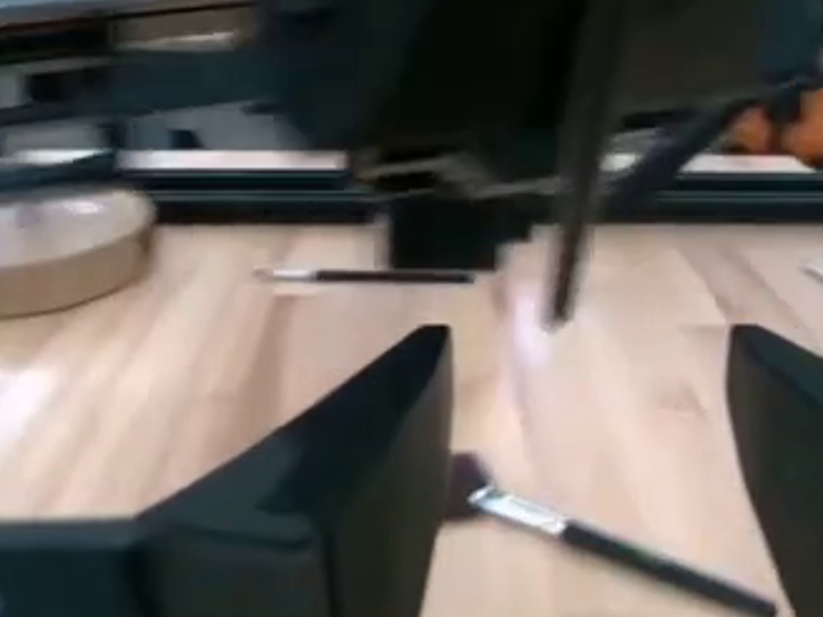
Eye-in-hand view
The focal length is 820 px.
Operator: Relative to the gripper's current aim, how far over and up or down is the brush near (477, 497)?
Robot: Left 2.9 centimetres; down 16.6 centimetres
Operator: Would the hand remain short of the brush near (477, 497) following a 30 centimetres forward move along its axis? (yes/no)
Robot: No
